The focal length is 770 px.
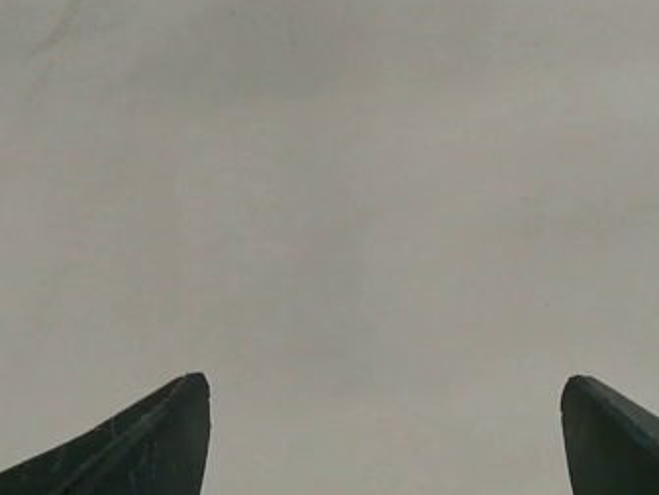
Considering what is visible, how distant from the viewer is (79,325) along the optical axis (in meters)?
0.314

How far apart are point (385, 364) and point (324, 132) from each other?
96 mm

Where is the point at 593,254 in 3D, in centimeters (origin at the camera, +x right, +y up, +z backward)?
(9.8, -0.2, -28.1)

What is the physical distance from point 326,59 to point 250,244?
0.242ft

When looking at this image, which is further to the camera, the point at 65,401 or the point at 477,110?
the point at 65,401

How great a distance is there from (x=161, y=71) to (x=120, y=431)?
0.598 ft

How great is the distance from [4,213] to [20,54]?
2.36 inches

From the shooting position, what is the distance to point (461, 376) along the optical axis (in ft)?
1.005

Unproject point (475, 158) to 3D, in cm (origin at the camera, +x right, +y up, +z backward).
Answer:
(5.2, 3.1, -27.1)

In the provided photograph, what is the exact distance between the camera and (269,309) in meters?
0.303

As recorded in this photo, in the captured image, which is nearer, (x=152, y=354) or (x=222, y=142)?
(x=222, y=142)

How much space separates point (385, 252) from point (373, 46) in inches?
2.92

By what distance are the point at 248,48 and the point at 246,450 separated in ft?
0.547

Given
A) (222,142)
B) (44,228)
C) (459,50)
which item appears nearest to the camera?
(459,50)

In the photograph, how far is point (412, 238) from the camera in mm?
285

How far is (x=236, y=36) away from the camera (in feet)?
0.865

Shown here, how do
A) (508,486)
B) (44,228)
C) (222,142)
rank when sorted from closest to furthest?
(222,142) < (44,228) < (508,486)

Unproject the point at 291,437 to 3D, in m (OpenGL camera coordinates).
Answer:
(-0.016, -0.080, -0.325)

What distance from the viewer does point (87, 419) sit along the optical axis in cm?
33.2

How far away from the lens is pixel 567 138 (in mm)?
266

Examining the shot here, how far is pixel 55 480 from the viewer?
0.094 metres

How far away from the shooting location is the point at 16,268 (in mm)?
306
